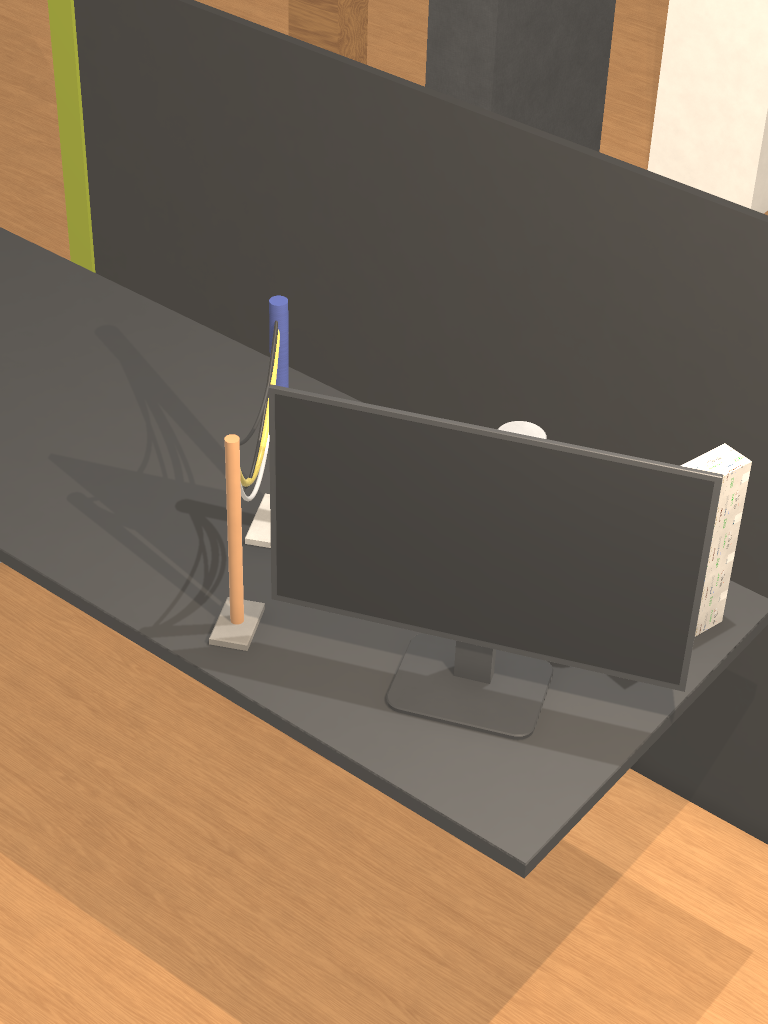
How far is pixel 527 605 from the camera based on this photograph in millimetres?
2627

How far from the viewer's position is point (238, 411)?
3.285 m

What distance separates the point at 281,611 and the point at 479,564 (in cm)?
40.5

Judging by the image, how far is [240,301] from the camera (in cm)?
388.1

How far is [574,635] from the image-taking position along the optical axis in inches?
103.73

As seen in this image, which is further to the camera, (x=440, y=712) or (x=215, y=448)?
(x=215, y=448)

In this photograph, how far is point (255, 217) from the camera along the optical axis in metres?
3.725

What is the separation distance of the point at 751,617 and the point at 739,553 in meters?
0.461

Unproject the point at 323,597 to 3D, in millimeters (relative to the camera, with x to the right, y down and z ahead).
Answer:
(-88, 124, 2734)

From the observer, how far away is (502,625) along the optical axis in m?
2.663

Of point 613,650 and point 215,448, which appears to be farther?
point 215,448

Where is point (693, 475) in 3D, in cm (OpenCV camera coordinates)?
(39.7, -4.7, 241.2)

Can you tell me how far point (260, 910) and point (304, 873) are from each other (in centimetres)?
12.0

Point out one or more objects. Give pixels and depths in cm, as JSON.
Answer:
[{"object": "monitor", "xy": [487, 553], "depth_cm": 259.2}]

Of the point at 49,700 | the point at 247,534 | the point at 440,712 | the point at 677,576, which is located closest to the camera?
the point at 677,576

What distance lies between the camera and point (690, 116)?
5481 mm

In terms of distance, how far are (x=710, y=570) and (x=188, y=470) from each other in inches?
35.52

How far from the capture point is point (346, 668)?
2.786 metres
